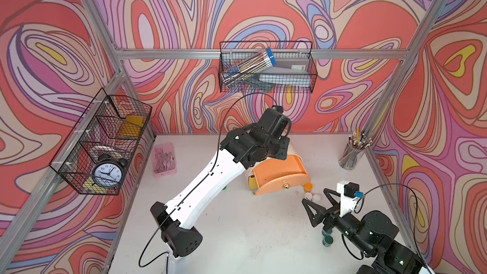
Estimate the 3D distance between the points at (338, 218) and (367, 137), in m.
0.84
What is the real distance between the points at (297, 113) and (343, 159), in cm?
32.5
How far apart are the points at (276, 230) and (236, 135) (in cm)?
55.1
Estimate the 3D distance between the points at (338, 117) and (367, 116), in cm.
15.4
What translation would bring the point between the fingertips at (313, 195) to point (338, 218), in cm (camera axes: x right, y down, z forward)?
4.2, 4.6, -8.6
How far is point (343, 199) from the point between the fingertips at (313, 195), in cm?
11.5
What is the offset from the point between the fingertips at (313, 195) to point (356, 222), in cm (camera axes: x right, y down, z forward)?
8.3, 5.1, -10.1
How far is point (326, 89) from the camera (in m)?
1.06
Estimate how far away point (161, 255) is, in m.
0.51
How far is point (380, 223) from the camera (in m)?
0.51
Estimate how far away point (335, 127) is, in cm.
124.9
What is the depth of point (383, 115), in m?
1.11
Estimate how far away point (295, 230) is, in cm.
89.4
